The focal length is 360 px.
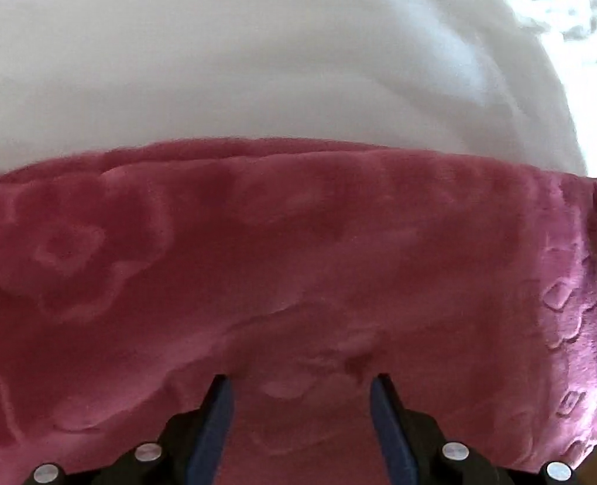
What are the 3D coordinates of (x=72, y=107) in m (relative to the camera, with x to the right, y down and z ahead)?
(-0.119, -0.076, 0.156)

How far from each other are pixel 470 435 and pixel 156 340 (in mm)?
157

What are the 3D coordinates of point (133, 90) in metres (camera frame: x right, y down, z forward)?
(-0.085, -0.082, 0.163)

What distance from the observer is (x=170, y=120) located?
0.164m

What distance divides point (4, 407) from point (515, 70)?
0.384 meters

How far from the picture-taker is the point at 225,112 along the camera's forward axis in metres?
0.169

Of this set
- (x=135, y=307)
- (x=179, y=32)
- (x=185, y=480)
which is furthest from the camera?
(x=179, y=32)

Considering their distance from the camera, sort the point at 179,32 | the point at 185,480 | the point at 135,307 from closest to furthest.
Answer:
the point at 185,480 → the point at 135,307 → the point at 179,32

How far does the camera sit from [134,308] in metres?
0.125

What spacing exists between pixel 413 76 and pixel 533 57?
16.5 centimetres

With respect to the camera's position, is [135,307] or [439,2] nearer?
[135,307]

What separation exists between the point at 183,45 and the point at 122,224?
114 millimetres

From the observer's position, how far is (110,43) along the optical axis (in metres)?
0.165

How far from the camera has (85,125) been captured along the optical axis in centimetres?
15.6

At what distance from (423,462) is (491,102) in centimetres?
22.8

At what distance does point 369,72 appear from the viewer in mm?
190

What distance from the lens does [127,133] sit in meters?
0.159

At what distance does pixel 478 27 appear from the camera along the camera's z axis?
8.85 inches

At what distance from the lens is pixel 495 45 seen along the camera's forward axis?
0.226 metres

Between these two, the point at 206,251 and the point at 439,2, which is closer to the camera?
the point at 206,251

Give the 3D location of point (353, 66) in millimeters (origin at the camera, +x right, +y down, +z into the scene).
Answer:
(30, -102, 188)

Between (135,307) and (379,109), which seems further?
(379,109)

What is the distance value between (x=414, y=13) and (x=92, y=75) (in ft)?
0.688
